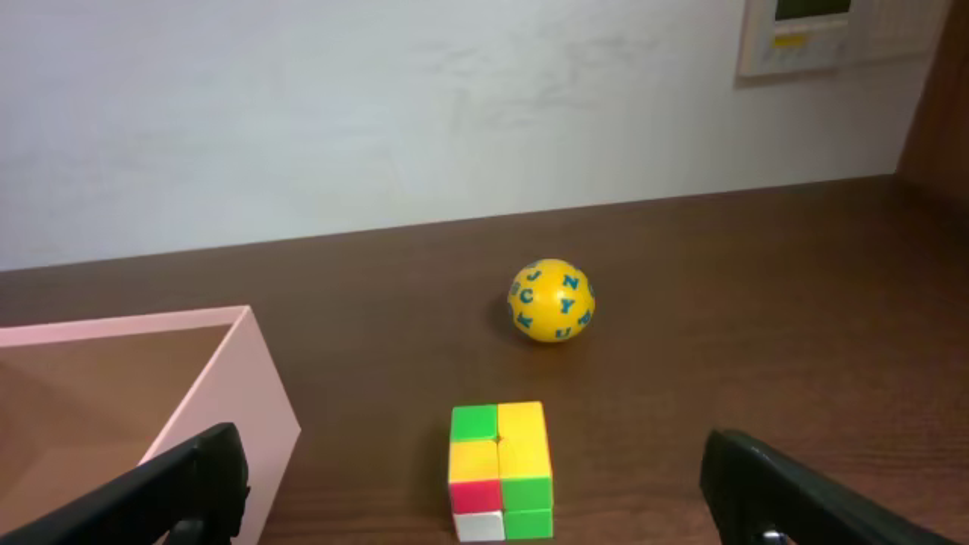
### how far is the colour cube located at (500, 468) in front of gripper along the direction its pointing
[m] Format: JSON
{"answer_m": 0.102}

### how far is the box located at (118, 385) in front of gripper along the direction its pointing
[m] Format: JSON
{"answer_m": 0.177}

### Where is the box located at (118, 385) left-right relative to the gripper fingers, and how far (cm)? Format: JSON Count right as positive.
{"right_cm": -23.1}

